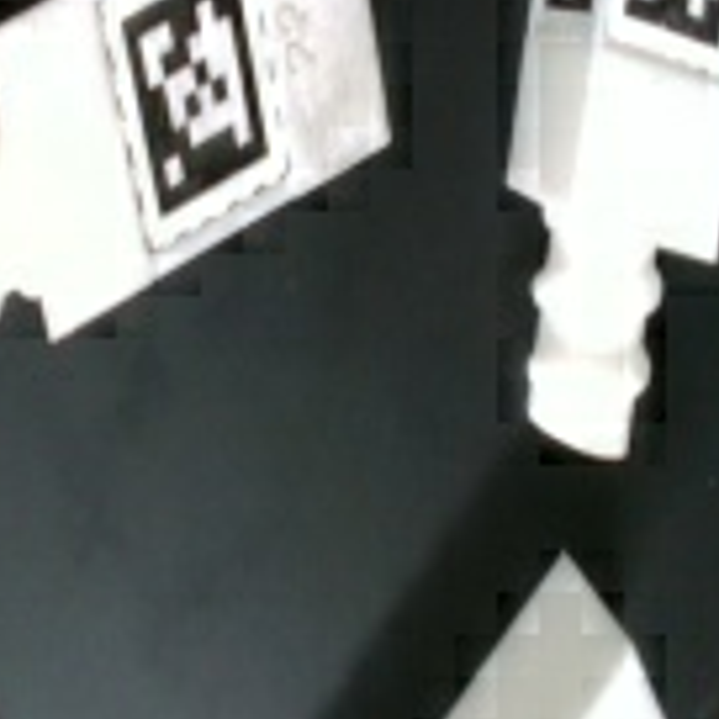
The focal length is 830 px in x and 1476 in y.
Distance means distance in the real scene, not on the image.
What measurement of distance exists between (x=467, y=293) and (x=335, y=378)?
0.031 metres

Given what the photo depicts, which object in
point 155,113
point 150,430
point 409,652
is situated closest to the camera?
point 155,113

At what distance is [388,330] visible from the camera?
0.185 meters

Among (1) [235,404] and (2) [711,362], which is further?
(2) [711,362]

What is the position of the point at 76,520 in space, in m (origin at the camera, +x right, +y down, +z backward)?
(-0.061, 0.019, -0.175)

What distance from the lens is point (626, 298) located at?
16.8 centimetres

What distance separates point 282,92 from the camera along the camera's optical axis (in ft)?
0.473

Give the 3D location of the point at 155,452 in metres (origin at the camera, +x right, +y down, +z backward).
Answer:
(-0.044, 0.011, -0.177)

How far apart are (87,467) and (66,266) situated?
0.140ft

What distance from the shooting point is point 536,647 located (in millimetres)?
191

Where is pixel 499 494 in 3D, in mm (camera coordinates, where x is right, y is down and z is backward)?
(32, 17, -196)

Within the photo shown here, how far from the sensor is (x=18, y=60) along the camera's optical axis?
5.23 inches

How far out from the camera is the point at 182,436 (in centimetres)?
17.8

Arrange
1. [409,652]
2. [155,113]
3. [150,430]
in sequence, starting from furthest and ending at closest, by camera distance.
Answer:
[409,652] > [150,430] > [155,113]

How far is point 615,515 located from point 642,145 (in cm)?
6.2

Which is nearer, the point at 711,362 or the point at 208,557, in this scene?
the point at 208,557

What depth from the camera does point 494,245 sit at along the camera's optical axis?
0.188 m

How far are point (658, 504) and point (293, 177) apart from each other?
0.355 feet

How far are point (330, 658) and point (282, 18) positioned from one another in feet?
0.288

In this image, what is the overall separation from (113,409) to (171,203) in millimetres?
43

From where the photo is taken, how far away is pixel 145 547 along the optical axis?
179 mm

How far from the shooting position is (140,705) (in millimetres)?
184

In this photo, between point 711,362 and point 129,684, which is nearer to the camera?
point 129,684
